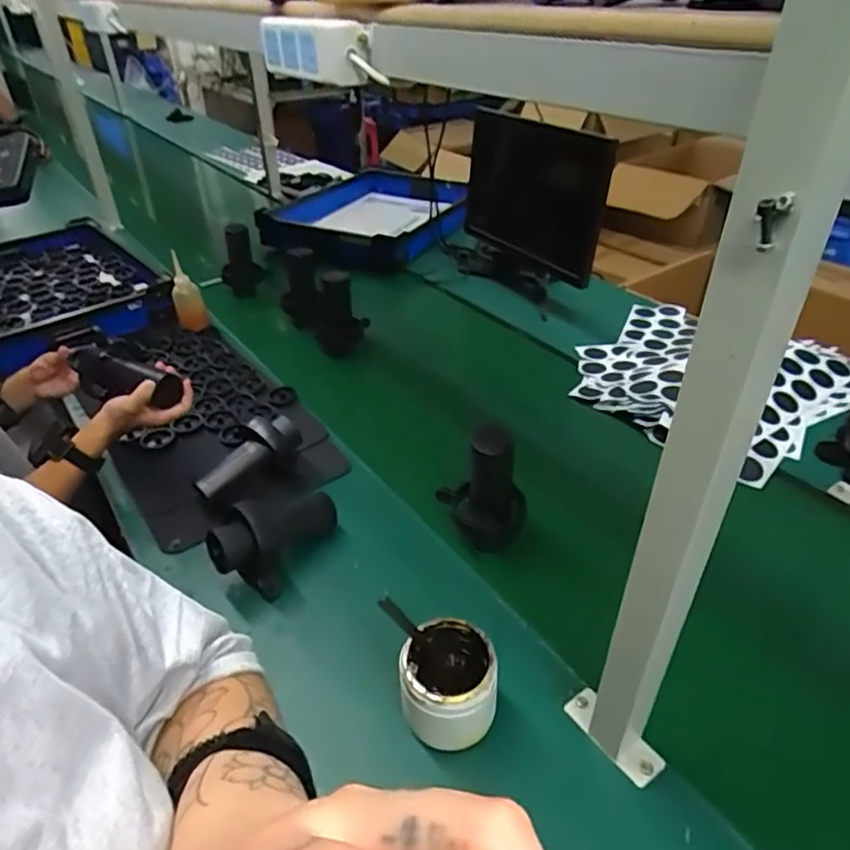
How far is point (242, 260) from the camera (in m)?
1.394
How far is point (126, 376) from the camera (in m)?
0.892
